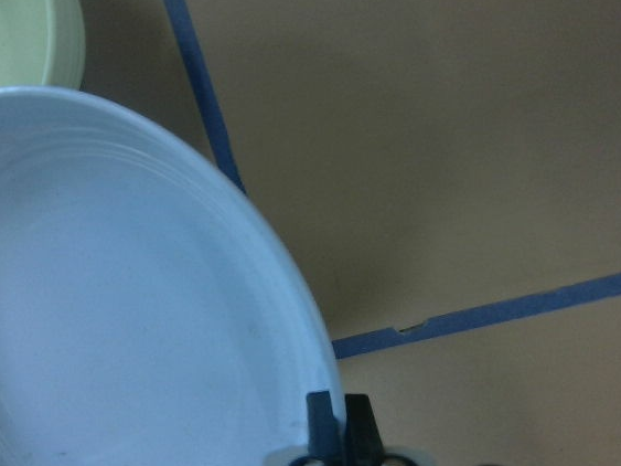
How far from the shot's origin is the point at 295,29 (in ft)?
0.76

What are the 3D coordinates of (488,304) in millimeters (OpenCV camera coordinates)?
(81, 33, 237)

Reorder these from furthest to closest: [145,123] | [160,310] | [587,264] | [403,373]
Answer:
[403,373], [587,264], [160,310], [145,123]

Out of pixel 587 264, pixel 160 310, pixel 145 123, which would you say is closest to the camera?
pixel 145 123

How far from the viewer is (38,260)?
0.529ft

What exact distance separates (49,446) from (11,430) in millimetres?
17

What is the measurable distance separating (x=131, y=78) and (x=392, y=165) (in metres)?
0.13

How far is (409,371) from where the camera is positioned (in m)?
0.25

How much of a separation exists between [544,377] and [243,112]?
186 mm

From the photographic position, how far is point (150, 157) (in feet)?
0.45

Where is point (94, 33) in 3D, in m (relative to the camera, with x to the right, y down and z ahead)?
(-0.105, -0.097, 0.248)

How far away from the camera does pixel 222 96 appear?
24.3cm

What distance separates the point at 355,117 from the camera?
0.768 feet

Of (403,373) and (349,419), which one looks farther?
(403,373)

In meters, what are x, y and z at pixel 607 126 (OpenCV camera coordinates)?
(0.124, -0.045, 0.217)

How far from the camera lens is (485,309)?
237 millimetres

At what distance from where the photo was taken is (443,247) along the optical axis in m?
0.24

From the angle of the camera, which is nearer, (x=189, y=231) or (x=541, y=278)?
(x=189, y=231)

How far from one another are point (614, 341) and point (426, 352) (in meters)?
0.08

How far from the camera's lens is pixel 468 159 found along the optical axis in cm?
22.9

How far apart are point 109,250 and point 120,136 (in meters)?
0.04

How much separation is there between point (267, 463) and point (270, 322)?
1.61 inches

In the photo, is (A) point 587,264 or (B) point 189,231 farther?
(A) point 587,264
